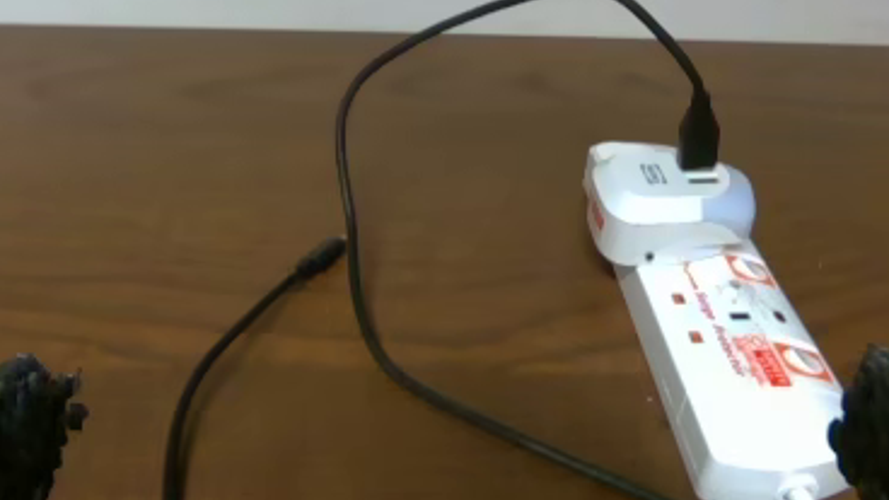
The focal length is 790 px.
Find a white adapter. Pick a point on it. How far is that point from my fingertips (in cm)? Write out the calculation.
Where the fingertips would meet: pixel (433, 433), depth ≈ 9.5 cm
White adapter: pixel (740, 368), depth ≈ 28.9 cm
Ahead = object depth − fingertip depth = 28.9 − 9.5 = 19.4 cm
Right of the fingertips ≈ 11.3 cm
Down from the fingertips ≈ 4.8 cm
Distance = √(ahead² + right² + down²) = √(19.4² + 11.3² + 4.8²) = 23.0 cm
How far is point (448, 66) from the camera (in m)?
0.57
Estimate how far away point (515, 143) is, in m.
0.47
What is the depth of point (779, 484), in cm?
25.5
